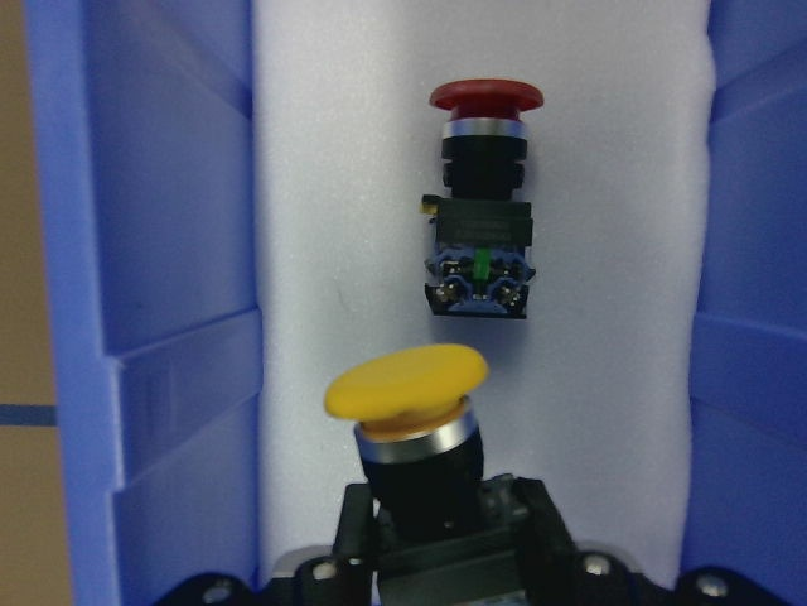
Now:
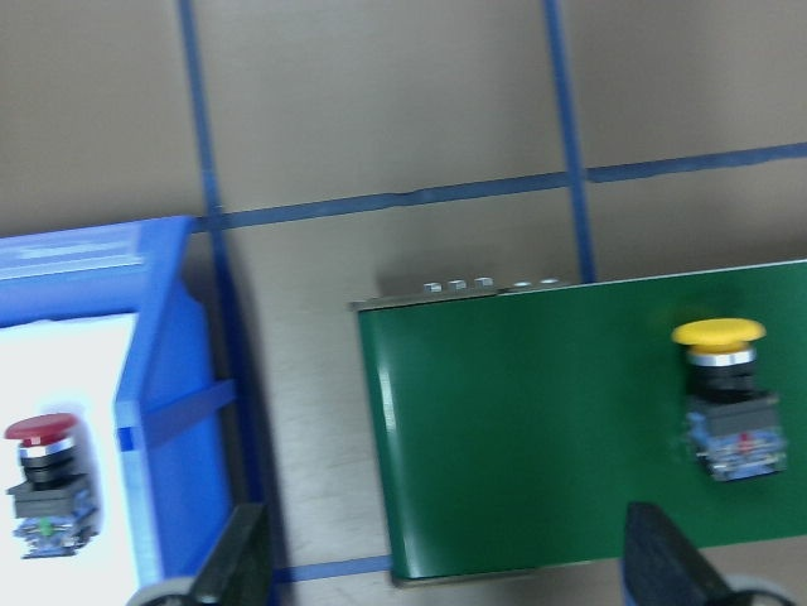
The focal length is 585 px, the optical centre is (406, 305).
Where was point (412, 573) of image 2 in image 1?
out of view
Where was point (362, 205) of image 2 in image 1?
out of view
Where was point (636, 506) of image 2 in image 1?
on the gripper
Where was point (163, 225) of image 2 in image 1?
out of view
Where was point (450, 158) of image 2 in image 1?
out of view
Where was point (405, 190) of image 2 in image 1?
out of view
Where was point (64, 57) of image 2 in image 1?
out of view
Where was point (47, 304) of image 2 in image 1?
out of view
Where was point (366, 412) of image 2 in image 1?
out of view
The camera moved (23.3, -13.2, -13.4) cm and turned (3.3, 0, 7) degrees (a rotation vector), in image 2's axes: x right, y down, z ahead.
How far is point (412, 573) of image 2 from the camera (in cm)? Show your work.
In image 1: out of view, so can't triangulate
Depth by eye ≈ 32.0 cm
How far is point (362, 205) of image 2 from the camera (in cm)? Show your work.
In image 1: out of view, so can't triangulate
Depth by eye ≈ 38.5 cm
